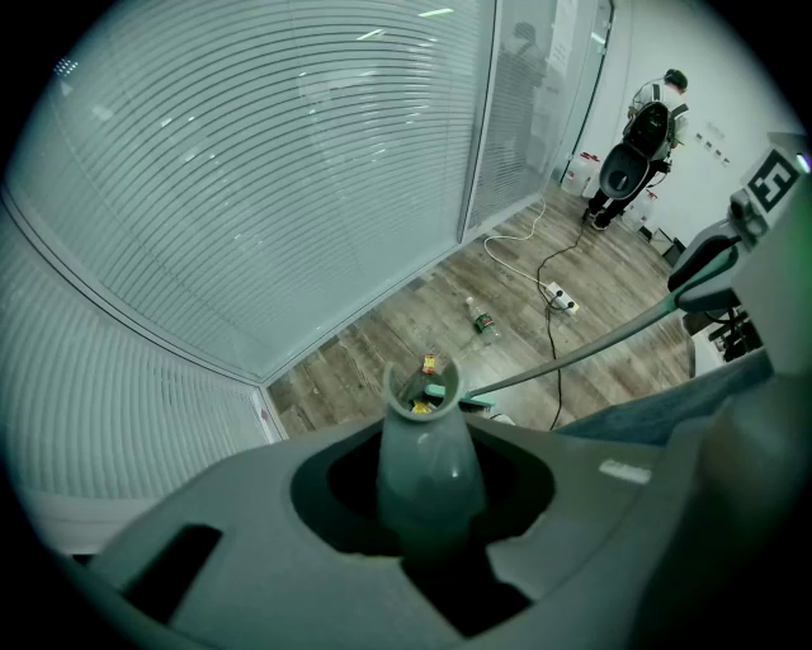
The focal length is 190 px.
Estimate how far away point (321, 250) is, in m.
0.535
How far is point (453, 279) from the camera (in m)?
0.940
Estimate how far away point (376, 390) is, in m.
0.695
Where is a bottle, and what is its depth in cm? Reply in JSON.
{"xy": [480, 316], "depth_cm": 77.5}
